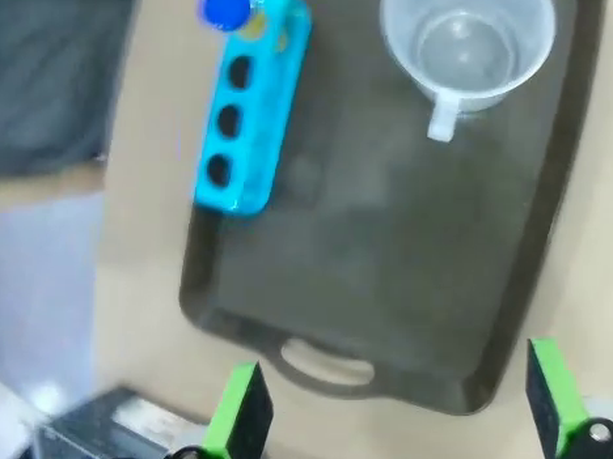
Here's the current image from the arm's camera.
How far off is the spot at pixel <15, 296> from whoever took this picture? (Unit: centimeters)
around 182.5 centimeters
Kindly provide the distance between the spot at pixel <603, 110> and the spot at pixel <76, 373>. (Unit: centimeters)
around 200.3 centimeters
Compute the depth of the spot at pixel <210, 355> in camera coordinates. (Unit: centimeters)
around 45.8 centimeters
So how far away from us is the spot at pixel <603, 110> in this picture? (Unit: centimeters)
around 31.9 centimeters
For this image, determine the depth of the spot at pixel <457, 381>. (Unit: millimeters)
around 384 millimeters
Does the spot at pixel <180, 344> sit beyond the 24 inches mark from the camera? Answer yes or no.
no
